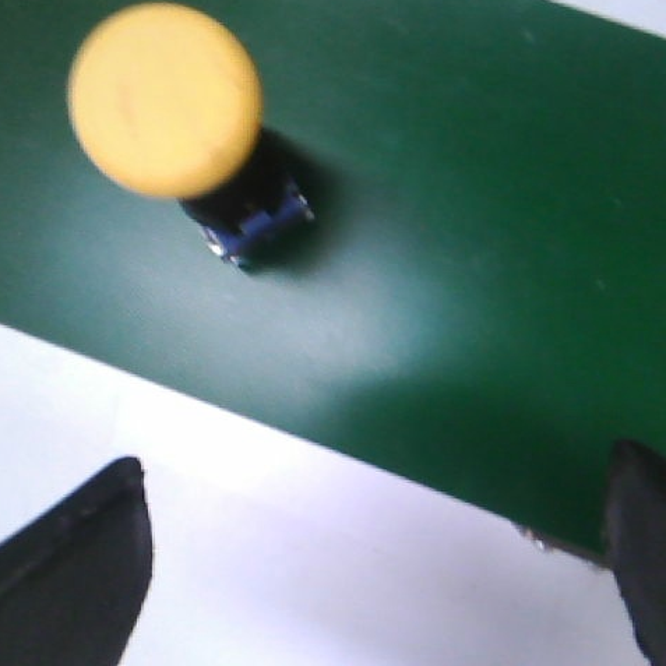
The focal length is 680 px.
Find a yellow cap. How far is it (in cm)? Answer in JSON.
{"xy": [166, 104], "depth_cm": 11.7}
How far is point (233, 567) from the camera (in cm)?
26.1
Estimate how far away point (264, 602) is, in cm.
25.9
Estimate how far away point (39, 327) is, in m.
0.203
